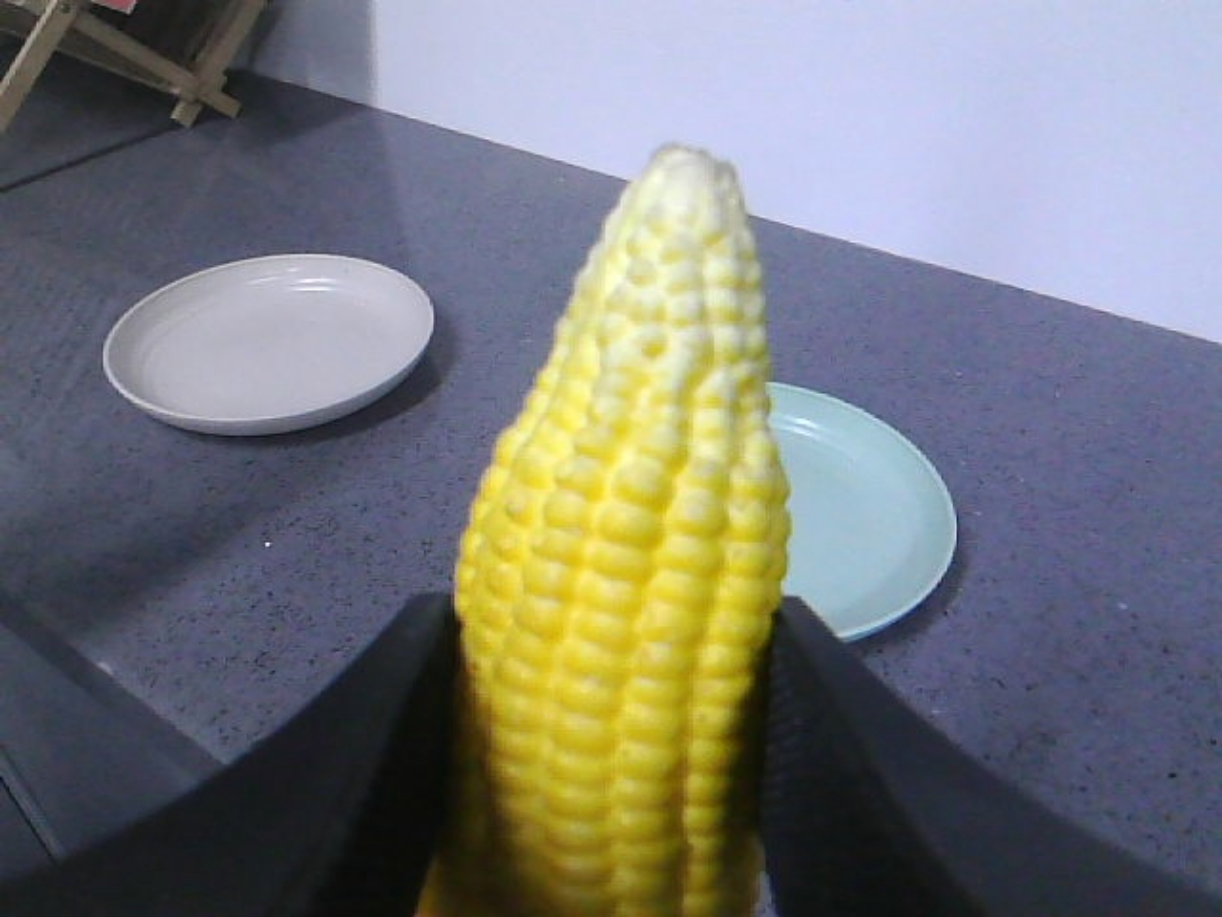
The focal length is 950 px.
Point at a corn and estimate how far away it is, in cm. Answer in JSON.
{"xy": [617, 583], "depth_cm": 10.0}
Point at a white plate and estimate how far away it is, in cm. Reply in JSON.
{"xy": [281, 342], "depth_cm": 65.9}
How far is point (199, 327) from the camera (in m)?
0.67
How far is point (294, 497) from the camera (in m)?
0.54
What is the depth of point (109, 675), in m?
0.45
